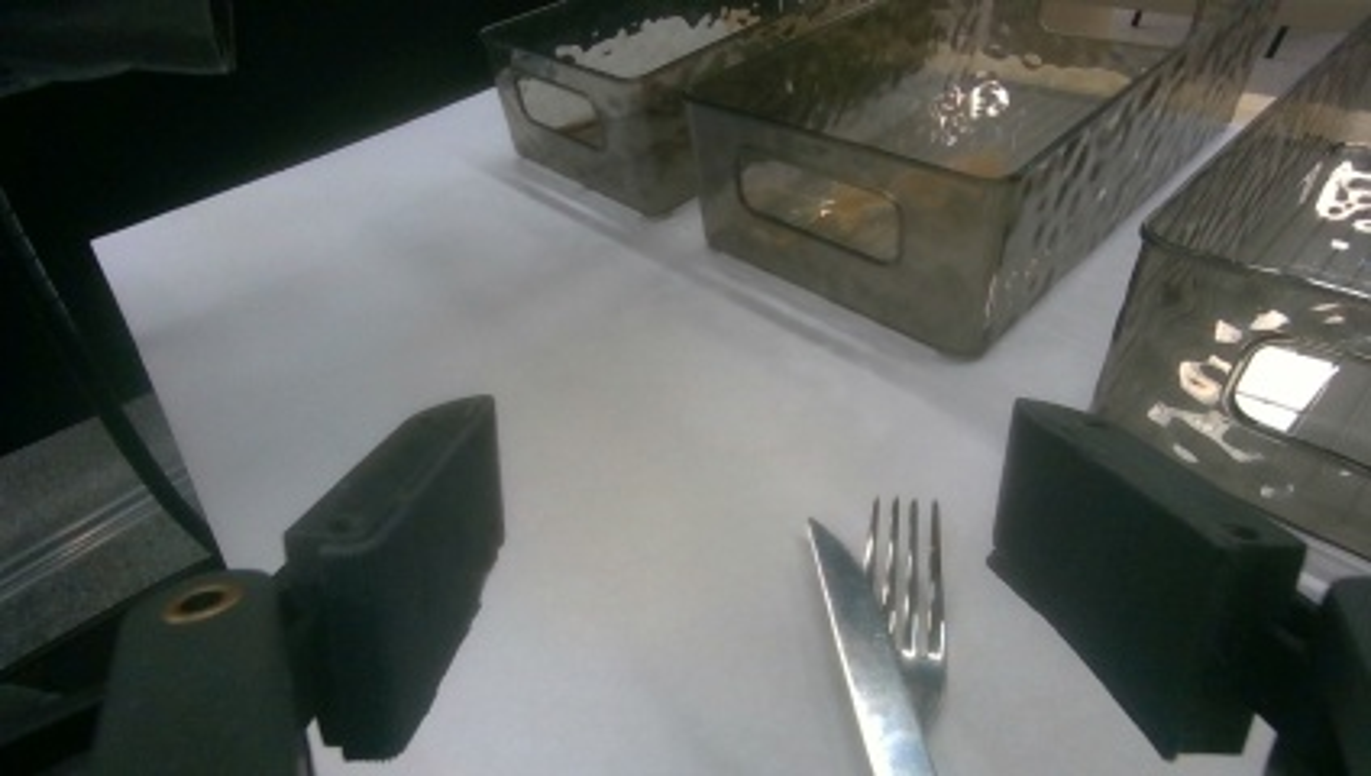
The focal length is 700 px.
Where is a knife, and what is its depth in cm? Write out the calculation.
Pixel: (884, 703)
Opposite edges: (842, 657), (891, 641)
Span in pixels = √((891 - 842)² + (657 - 641)²) = 52 px
Actual span ≈ 1.4 cm
Depth = focal length × actual span / span in pixels = 700 × 1.4 / 52 = 18.8 cm
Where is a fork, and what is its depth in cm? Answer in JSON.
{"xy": [910, 603], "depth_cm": 20.1}
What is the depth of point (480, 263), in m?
0.37
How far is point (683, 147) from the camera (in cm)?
36.5
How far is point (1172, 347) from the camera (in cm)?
19.6
